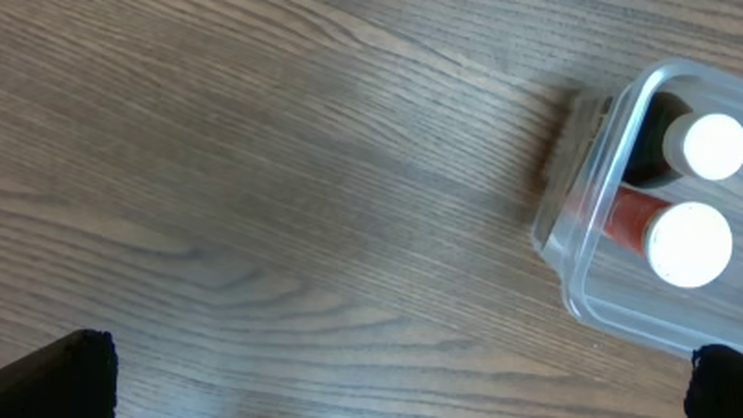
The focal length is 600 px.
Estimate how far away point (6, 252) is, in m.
0.350
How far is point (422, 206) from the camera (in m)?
0.370
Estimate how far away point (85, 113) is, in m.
0.347
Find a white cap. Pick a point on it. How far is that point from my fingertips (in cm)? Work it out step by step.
Where the fingertips would meet: pixel (394, 366), depth ≈ 9.5 cm
White cap: pixel (686, 237), depth ≈ 23.7 cm
Forward = object depth - fingertip depth = 23.7 - 9.5 = 14.2 cm
Right of the fingertips ≈ 11.4 cm
Down from the fingertips ≈ 0.0 cm
Distance = √(forward² + right² + down²) = √(14.2² + 11.4² + 0.0²) = 18.2 cm
